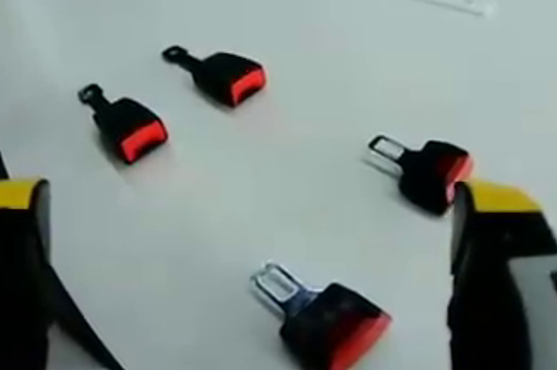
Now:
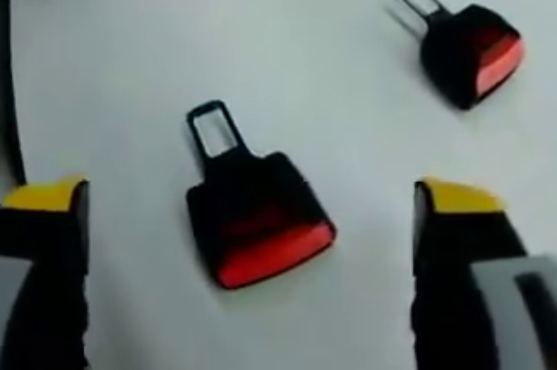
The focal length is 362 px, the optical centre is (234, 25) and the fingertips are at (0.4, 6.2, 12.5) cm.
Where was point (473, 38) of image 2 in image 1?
[437, 166]
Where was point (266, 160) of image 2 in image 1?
[325, 291]
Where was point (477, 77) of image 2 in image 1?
[446, 192]
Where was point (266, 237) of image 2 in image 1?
[348, 335]
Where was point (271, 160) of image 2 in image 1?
[329, 290]
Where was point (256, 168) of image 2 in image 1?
[321, 298]
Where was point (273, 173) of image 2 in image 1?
[335, 297]
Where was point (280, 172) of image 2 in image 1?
[340, 295]
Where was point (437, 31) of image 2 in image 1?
[409, 168]
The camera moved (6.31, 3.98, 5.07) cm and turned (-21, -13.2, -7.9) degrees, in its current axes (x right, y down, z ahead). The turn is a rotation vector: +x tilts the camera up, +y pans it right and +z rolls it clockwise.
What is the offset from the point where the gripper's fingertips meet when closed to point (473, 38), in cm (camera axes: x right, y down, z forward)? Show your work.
In image 1: (437, 166)
Lens distortion: large, but it mostly cancels out here
Corrected for the turn = (437, 166) rotated by (21, 13.2, 7.9) degrees = (524, 71)
Disparity in x = 524 - 473 = 51 px
Pixels from centre = 524 - 234 = 290 px
Depth = (focal length · move right - pixels from centre · move ahead) / disparity = (362 · 6.31 - 290 · 5.07) / 51 = (2284.22 - 1470.3) / 51 = 813.92 / 51 = 16.0 cm
Right of the camera ≈ 12.6 cm
Down from the camera ≈ 0.7 cm
From the fingertips = (right, down, depth) - fingertips = (12.6, 0.7, 16.0) - (0.4, 6.2, 12.5) = (12.2, -5.5, 3.5) cm
If I closed now, would that point be between the fingertips? no
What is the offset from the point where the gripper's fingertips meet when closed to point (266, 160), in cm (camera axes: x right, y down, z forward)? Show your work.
In image 1: (325, 291)
Lens distortion: too large to triangulate
Depth ≈ 13.8 cm
Right of the camera ≈ 1.3 cm
Down from the camera ≈ 5.4 cm
From the fingertips = (right, down, depth) - fingertips = (1.3, 5.4, 13.8) - (0.4, 6.2, 12.5) = (0.9, -0.8, 1.3) cm
If I closed now, would that point be between the fingertips? maybe
